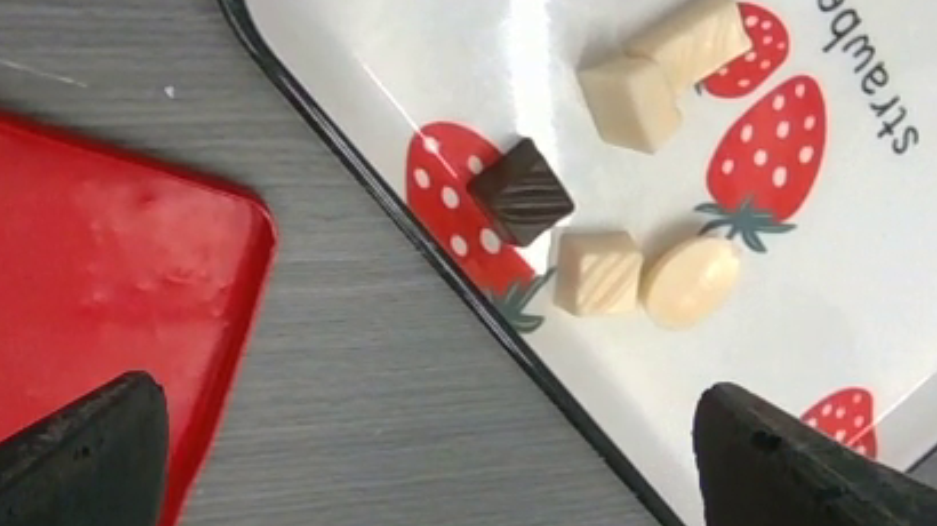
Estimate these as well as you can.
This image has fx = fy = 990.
How much is the width of the chocolate at (519, 193)? Report lengths in centimeters. Answer in JSON.
Answer: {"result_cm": 2.5}
How far from the camera would you say the chocolate at (519, 193) is? Report lengths in centimeters. Answer in JSON.
Answer: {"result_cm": 31.3}
